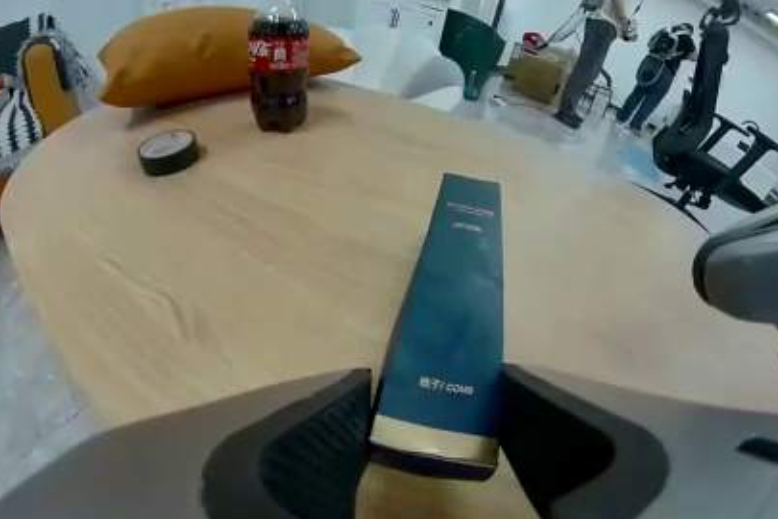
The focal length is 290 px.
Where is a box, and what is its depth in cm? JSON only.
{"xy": [452, 296], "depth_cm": 11.2}
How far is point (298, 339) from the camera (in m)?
0.13
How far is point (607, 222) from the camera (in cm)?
29.4
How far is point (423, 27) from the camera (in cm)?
182.3
